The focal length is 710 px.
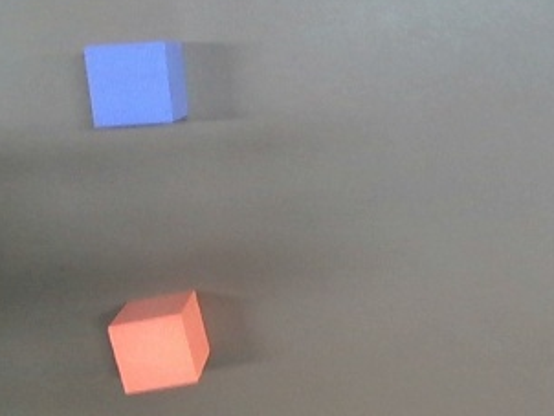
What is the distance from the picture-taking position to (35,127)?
61.6 cm

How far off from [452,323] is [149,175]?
29.6cm

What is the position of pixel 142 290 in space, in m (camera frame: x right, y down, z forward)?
(-0.118, 0.074, 0.643)

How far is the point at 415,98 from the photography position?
0.583 meters

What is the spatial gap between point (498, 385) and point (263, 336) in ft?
0.723

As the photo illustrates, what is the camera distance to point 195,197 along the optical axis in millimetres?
619

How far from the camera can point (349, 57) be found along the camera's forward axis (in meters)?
0.580

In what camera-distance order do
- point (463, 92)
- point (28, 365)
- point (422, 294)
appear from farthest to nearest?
1. point (28, 365)
2. point (422, 294)
3. point (463, 92)

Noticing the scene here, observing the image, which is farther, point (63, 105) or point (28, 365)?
point (28, 365)

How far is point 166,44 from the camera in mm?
533

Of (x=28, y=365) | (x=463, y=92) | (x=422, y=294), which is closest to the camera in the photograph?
(x=463, y=92)

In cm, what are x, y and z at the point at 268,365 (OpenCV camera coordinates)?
(-0.7, 14.4, 65.0)

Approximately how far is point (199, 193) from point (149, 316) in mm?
111

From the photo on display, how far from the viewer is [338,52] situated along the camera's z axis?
58.0 cm

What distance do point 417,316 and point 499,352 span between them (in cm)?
8.4

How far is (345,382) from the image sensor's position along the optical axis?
0.648 m

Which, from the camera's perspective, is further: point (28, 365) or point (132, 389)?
point (28, 365)

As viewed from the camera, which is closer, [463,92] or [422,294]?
[463,92]

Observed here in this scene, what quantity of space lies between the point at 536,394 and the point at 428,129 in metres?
0.269

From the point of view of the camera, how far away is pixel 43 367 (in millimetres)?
669

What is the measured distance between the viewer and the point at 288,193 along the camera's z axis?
2.004 ft

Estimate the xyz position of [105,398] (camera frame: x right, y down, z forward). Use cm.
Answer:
(-15.8, 17.7, 67.2)

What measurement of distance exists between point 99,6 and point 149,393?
345 mm
